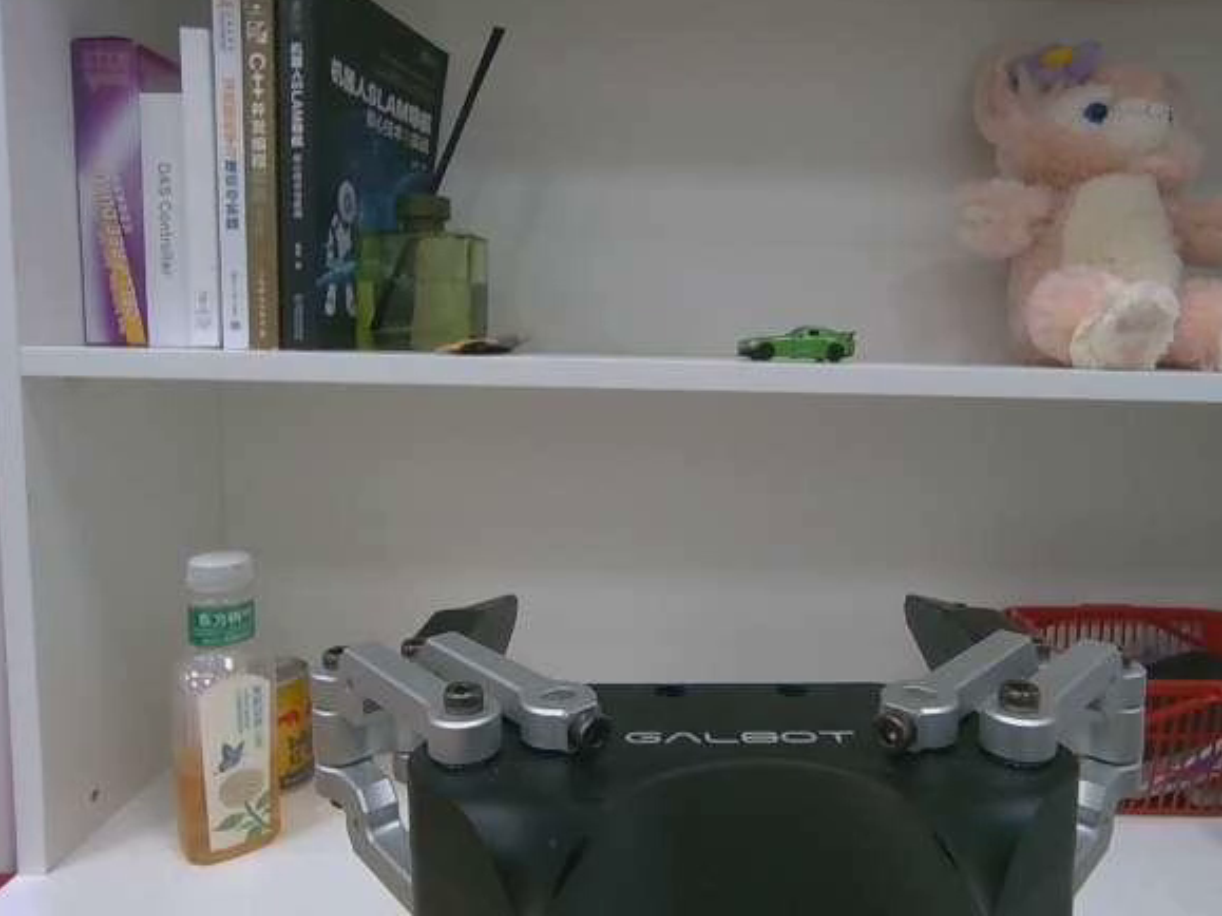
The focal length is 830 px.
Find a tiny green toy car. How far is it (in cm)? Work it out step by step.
Location: (794, 342)
Edge pixels: (737, 345), (855, 345)
Span in pixels = 855 - 737 = 118 px
Physical span ≈ 8.3 cm
Depth = focal length · physical span / span in pixels = 830 · 8.3 / 118 = 58.4 cm
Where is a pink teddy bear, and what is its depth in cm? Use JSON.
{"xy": [1121, 222], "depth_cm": 63.4}
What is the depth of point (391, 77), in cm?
64.5
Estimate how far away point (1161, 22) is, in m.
0.735
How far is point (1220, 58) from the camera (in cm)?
73.9
